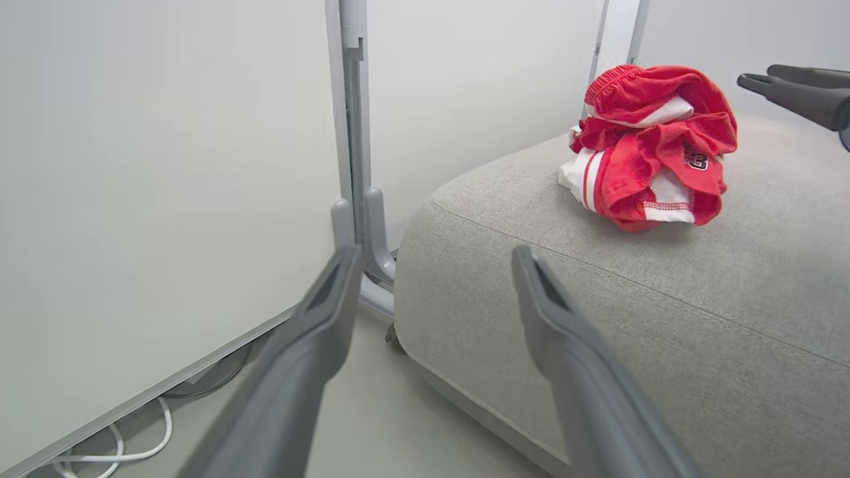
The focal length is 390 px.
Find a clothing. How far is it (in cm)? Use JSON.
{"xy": [651, 149], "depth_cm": 33.9}
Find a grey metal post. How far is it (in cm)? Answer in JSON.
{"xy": [354, 113], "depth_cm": 66.6}
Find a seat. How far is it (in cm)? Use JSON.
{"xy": [700, 298], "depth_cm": 31.3}
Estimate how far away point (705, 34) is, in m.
1.04
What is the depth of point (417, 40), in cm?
72.0
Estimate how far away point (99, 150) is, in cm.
40.2
